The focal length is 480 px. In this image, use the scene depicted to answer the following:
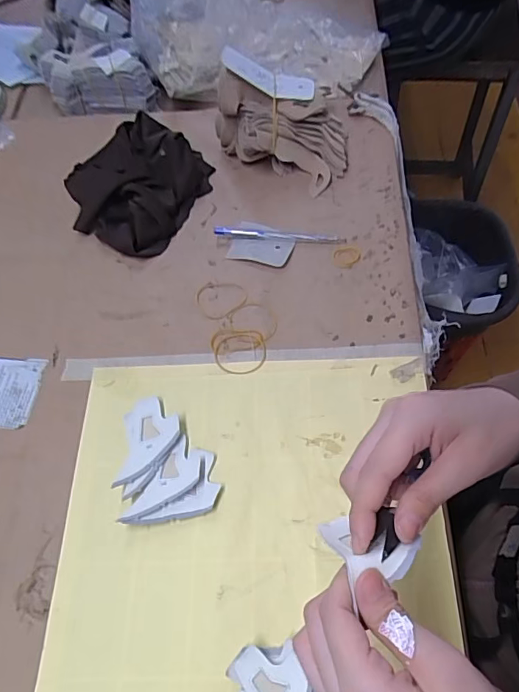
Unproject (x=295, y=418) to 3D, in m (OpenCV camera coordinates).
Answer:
(0.034, 0.068, 0.422)

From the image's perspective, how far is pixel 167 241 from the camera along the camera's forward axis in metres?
0.545

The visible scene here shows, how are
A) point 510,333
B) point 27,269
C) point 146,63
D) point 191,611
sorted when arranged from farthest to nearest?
point 510,333
point 146,63
point 27,269
point 191,611

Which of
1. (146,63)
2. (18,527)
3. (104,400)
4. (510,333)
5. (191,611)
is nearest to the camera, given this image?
(191,611)

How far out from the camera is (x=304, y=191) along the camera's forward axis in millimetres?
572

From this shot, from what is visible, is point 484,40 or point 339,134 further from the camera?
point 484,40

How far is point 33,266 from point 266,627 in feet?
1.412

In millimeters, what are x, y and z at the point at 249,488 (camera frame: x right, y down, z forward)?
(-6, 123, 391)

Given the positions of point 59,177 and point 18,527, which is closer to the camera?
point 18,527

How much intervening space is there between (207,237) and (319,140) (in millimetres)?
165

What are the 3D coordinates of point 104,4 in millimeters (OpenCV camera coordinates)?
(-222, -495, 821)

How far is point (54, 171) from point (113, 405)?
30.1 cm

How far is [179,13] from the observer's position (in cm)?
70.0

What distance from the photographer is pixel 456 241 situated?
43.53 inches

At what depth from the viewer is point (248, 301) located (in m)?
0.495

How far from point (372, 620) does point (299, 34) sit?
714 millimetres

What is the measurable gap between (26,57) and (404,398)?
0.798m

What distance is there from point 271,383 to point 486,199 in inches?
54.66

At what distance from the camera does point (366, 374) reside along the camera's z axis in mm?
439

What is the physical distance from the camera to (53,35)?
75.3cm

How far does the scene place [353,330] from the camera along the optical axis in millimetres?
466

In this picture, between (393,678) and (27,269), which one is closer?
(393,678)

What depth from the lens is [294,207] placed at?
1.817 ft
